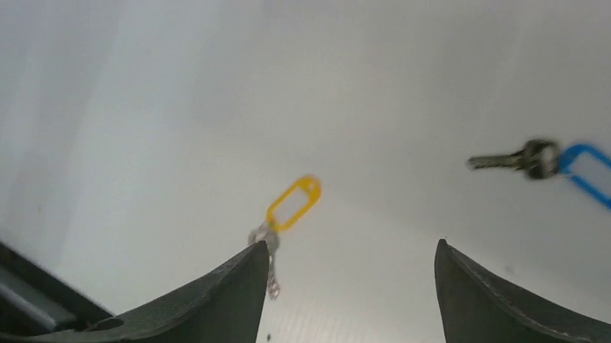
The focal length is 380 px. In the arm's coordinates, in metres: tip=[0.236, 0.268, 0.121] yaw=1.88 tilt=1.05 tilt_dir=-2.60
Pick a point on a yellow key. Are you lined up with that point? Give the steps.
Yellow key: at (300, 197)
Going straight down, the gripper lands at: (412, 254)
Gap right in the picture ≈ -0.083 m
Gap up in the picture ≈ 0.042 m
Picture right, in the arm's axes = (cos(yaw), sin(yaw)) = (cos(1.88), sin(1.88)) = (-0.304, 0.953)
Picture up, in the arm's axes = (-sin(yaw), cos(yaw)) = (-0.953, -0.304)
Move = gap right × picture right + gap up × picture up = -0.083 × (-0.304, 0.953) + 0.042 × (-0.953, -0.304) = (-0.015, -0.092) m
New position = tip + move = (0.236, 0.268) + (-0.015, -0.092) = (0.221, 0.176) m
Distance to move = √((-0.015)² + (-0.092)²) = 0.093 m
Lined up (within 0.02 m)? 0.093 ≥ 0.02, so no
